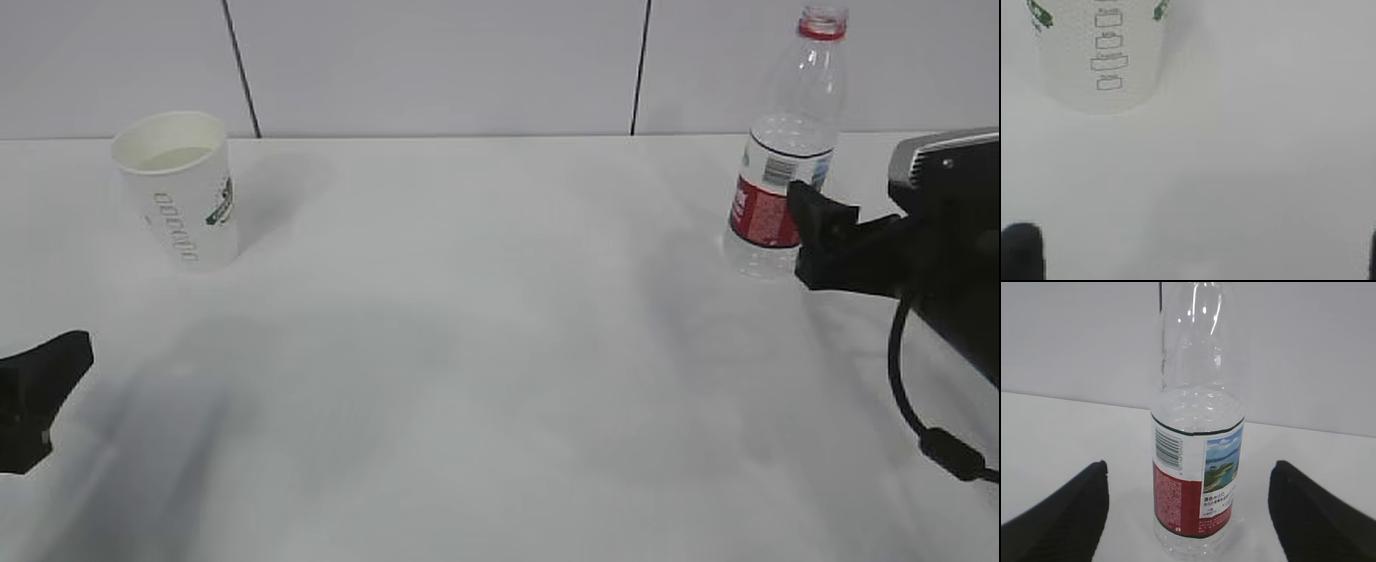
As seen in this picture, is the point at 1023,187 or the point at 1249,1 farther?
the point at 1249,1

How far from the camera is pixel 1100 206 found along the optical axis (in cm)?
29.0

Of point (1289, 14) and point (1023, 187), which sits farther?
point (1289, 14)

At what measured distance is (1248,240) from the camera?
286mm

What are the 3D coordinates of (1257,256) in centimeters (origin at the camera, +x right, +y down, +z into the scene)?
(2.9, 4.8, 28.0)

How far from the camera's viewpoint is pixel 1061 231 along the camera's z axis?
10.90 inches

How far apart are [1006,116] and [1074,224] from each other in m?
0.077

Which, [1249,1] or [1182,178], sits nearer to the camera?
[1182,178]

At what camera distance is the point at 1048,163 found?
0.306 m

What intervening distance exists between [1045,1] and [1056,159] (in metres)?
0.071

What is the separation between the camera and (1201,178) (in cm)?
31.0

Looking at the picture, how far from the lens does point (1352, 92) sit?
14.69 inches

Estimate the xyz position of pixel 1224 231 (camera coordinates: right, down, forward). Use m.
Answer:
(0.015, 0.039, 0.288)

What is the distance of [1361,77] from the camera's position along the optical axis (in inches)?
15.12

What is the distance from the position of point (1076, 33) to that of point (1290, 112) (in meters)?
0.123

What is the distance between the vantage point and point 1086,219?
0.930 feet

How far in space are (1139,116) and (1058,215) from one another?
0.075m

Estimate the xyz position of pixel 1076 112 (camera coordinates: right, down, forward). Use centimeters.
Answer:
(-5.6, -1.4, 33.5)

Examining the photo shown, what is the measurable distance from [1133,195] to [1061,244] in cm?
4.0

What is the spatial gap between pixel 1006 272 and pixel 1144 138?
226 mm

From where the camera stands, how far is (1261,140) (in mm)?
336
